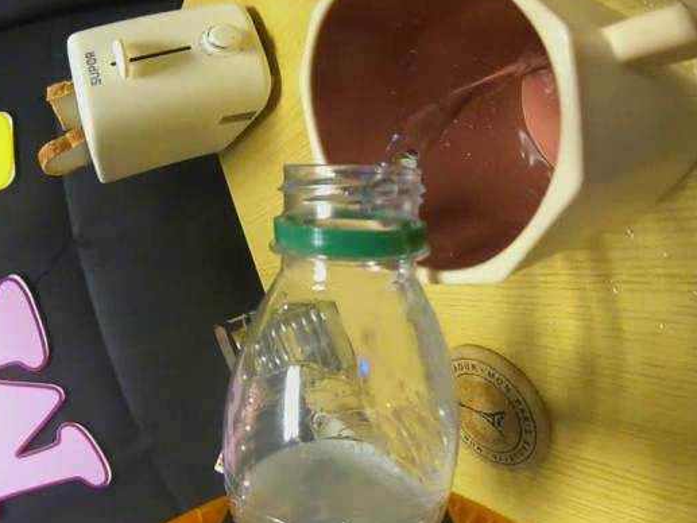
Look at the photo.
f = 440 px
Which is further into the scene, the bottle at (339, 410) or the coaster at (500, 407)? coaster
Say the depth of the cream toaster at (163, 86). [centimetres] 31.4
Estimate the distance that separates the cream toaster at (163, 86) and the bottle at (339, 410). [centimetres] 33.9
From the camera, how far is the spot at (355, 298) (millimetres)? 88
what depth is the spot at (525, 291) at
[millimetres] 213
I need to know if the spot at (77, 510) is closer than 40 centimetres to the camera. no
